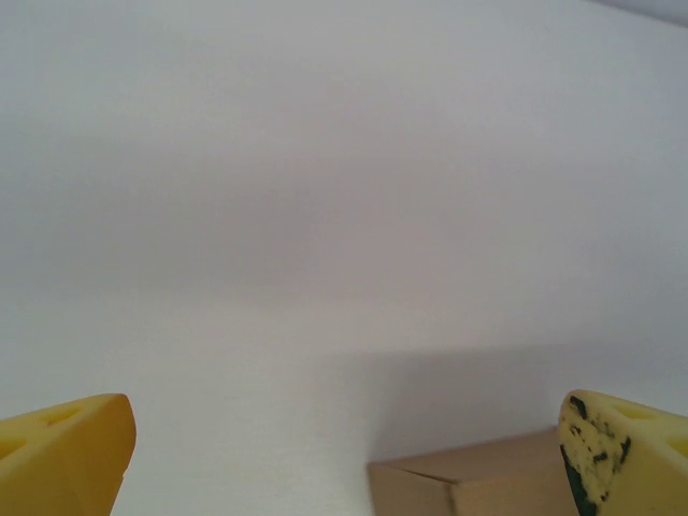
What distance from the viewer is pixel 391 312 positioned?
0.999 ft

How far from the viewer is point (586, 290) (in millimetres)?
360

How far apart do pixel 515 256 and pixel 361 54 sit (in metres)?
0.22

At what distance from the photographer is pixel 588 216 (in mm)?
389

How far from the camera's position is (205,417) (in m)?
0.25

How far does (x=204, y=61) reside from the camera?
32.9cm

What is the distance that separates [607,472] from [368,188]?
10.80 inches

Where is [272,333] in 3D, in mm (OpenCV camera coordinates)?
(-44, 50, 277)

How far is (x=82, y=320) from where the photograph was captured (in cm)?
24.9

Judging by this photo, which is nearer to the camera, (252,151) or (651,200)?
(252,151)

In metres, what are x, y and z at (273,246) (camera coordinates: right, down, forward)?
(-0.047, -0.008, 0.296)

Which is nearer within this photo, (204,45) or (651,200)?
(204,45)

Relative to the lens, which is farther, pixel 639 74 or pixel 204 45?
pixel 639 74

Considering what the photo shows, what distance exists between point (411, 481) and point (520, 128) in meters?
0.33

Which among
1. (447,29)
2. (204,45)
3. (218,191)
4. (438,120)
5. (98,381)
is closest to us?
(98,381)

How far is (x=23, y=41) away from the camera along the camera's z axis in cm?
29.4

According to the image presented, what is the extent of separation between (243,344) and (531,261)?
244mm

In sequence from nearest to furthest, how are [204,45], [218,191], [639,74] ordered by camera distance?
[218,191] < [204,45] < [639,74]

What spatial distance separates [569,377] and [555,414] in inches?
1.28

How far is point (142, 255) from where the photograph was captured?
10.64 inches

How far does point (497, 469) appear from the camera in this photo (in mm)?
203

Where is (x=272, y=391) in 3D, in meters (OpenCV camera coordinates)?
(-0.043, 0.084, 0.265)

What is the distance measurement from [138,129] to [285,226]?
0.12 m
